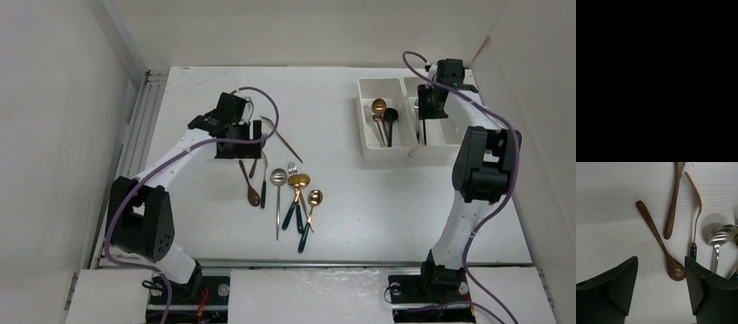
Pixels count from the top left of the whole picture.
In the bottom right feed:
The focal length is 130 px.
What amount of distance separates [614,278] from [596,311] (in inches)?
0.91

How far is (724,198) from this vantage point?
18.8 centimetres

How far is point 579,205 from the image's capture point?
186 mm

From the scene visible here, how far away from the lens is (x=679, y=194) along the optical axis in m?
0.183

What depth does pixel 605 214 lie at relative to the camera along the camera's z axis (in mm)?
192

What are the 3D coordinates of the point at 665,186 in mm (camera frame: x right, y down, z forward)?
(12, -77, 179)

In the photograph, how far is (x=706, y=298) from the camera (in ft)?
0.221

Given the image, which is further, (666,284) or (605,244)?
(666,284)

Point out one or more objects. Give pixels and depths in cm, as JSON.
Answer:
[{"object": "wooden spoon", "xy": [675, 269], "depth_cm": 23.2}]

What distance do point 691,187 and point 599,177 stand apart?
121 mm

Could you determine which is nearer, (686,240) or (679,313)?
(686,240)

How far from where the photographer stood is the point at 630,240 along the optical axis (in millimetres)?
211

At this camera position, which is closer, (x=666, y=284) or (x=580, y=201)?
(x=580, y=201)

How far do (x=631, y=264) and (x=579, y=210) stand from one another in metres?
0.125

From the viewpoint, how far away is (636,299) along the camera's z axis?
0.885 feet

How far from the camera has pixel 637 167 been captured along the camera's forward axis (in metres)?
0.168

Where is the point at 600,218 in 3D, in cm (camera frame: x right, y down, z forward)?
(-8.1, -3.5, 19.5)

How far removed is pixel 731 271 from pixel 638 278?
17.9 centimetres
